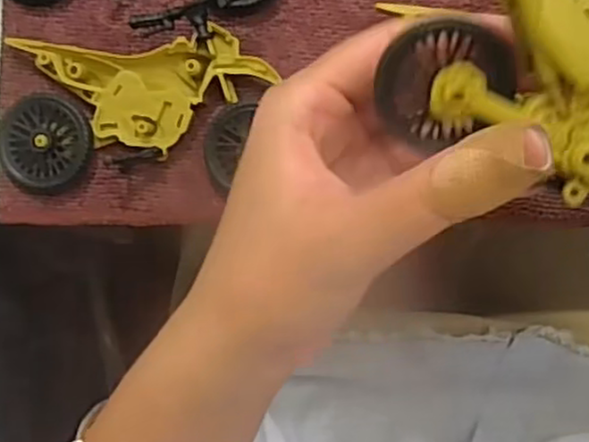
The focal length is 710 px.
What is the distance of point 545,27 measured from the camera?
177mm

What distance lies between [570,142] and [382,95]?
0.052 m

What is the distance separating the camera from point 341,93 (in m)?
0.210

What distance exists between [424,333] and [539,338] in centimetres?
6.8

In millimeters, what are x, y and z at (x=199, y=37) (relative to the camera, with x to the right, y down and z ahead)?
(-36, -71, 275)

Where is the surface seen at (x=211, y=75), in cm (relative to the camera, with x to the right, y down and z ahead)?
(-3.2, -5.7, 27.9)

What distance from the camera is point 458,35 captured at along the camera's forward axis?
19.2 centimetres

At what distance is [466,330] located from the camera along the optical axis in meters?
0.419

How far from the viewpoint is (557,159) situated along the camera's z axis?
19.2cm

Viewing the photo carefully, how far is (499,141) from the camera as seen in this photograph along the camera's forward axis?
166 millimetres

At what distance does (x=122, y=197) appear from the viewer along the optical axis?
288 millimetres

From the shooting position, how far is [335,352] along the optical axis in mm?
418

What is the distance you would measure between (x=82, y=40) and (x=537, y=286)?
1.082 ft

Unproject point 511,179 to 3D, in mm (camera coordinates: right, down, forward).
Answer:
(52, -10, 167)

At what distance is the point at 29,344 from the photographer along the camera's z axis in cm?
50.2

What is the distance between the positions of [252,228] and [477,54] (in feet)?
0.256
